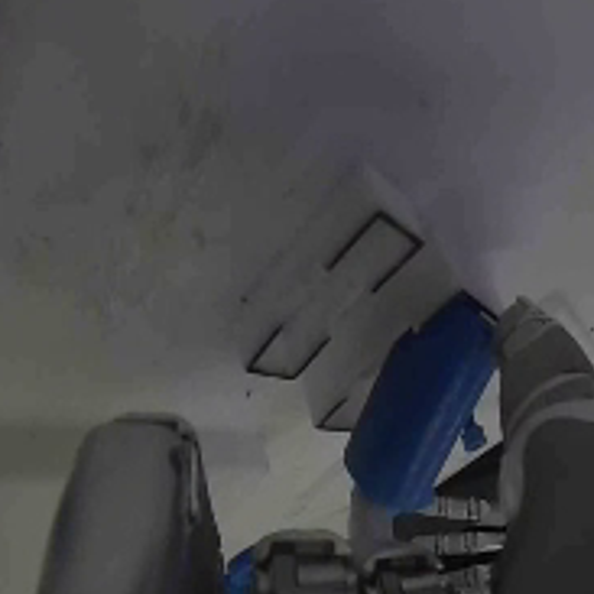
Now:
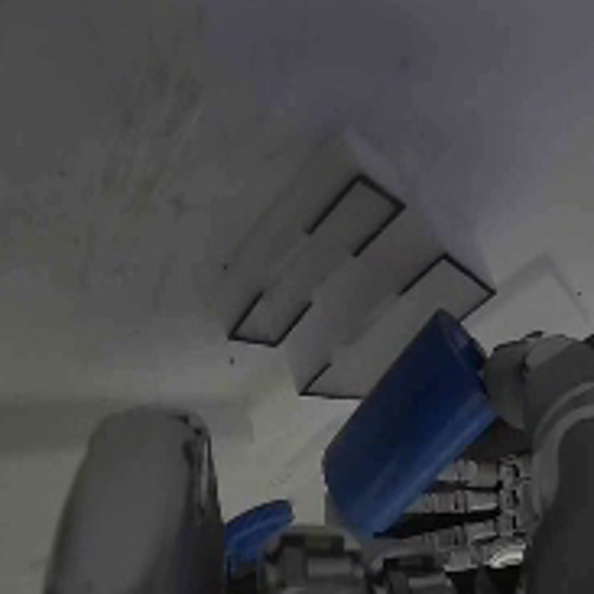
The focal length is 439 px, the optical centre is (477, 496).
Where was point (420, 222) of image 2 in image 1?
[437, 259]
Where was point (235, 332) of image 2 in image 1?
[253, 365]
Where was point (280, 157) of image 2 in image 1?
[301, 193]
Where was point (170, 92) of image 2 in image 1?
[194, 125]
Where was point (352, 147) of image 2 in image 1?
[371, 184]
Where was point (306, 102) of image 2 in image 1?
[327, 139]
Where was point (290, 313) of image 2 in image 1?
[308, 347]
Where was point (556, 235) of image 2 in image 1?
[569, 272]
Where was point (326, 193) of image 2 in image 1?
[345, 229]
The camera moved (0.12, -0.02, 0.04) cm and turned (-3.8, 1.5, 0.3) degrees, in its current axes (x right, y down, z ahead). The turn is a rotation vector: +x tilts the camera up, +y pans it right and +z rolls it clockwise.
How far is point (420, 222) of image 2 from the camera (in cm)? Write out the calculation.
In image 1: (437, 259)
Lens distortion: too large to triangulate
Depth ≈ 11.2 cm
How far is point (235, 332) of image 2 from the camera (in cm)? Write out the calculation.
In image 1: (253, 365)
Lens distortion: too large to triangulate
Depth ≈ 11.0 cm
